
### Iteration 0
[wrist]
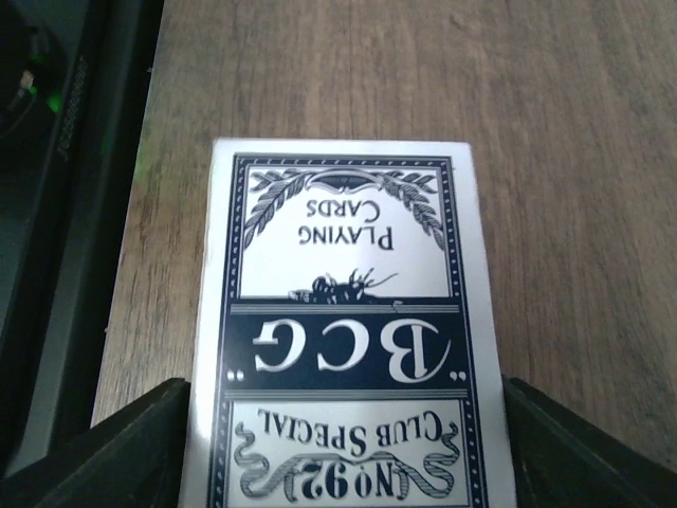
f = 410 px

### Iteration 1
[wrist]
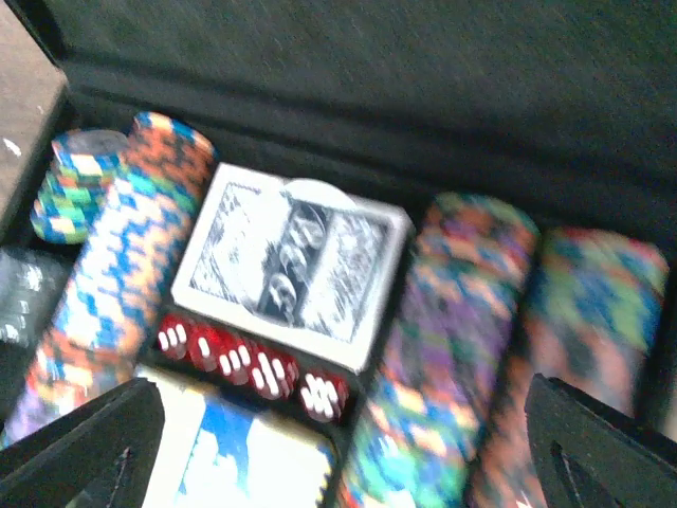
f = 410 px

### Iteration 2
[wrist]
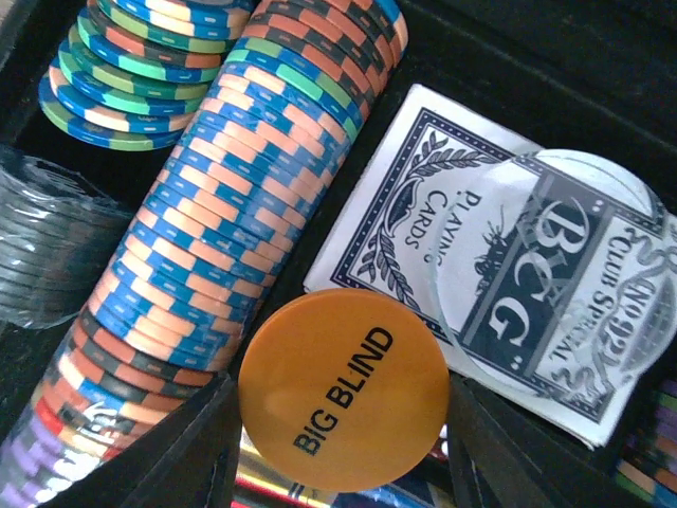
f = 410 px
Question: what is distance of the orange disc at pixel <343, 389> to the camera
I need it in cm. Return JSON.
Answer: {"answer_cm": 8.9}

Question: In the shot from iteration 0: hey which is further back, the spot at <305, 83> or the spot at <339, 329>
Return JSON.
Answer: {"answer": "spot at <305, 83>"}

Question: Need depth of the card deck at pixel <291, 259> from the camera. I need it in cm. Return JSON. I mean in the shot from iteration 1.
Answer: {"answer_cm": 17.0}

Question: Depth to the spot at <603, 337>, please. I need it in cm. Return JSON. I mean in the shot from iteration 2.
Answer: {"answer_cm": 10.6}

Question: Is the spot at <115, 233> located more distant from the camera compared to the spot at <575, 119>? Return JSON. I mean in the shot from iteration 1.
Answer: {"answer": true}

